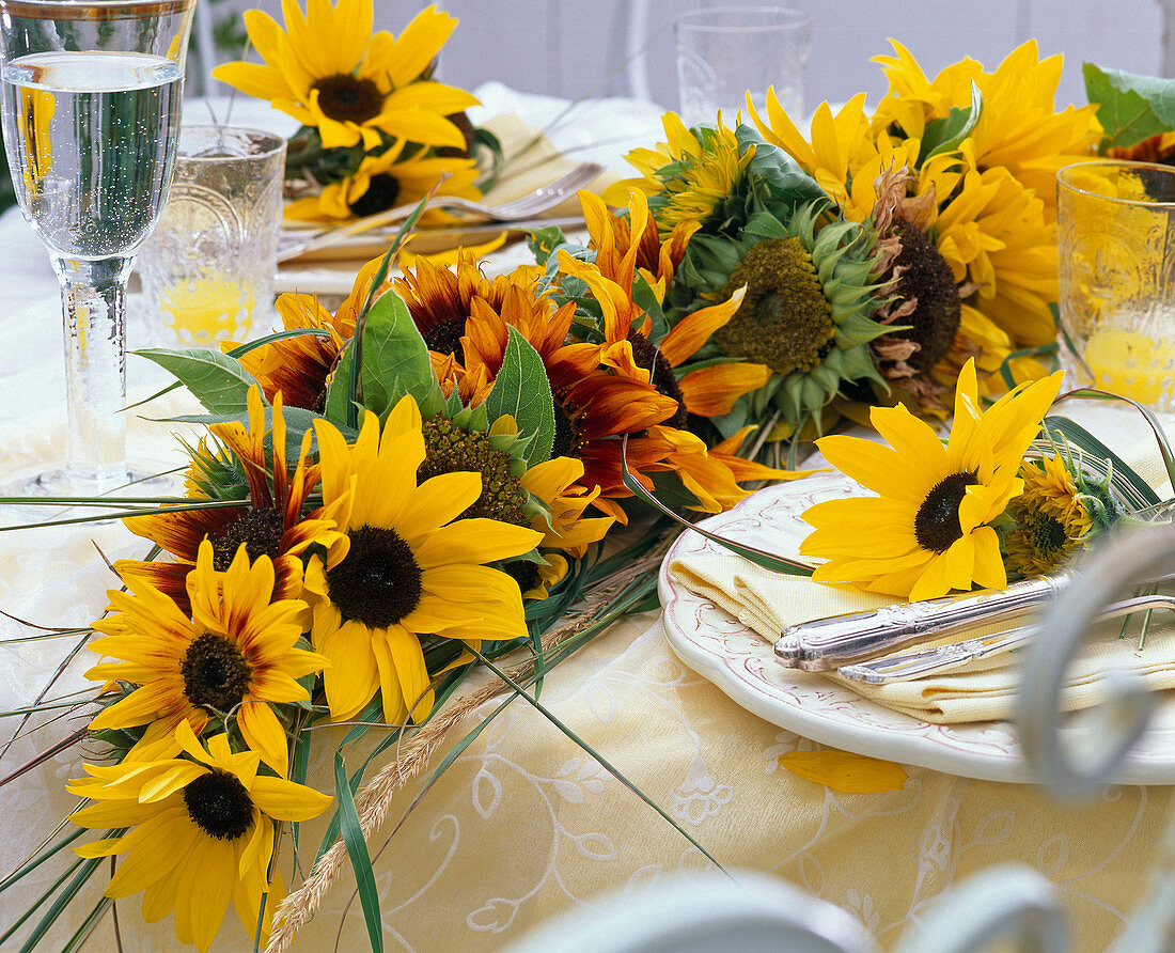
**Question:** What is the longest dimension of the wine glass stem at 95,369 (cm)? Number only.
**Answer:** 9.0

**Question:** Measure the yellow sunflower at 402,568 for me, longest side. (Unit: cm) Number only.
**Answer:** 10.2

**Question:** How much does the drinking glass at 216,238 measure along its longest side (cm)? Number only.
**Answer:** 10.9

